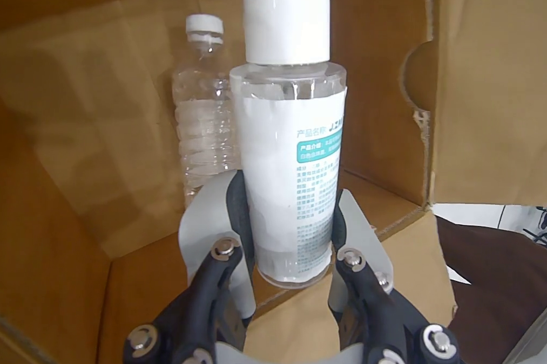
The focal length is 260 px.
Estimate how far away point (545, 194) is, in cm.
20.1
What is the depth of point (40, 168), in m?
0.207
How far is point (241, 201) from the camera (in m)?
0.107
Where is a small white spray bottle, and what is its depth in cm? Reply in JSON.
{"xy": [287, 93], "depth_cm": 7.5}
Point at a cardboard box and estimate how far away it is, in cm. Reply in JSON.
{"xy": [486, 41], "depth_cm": 16.3}
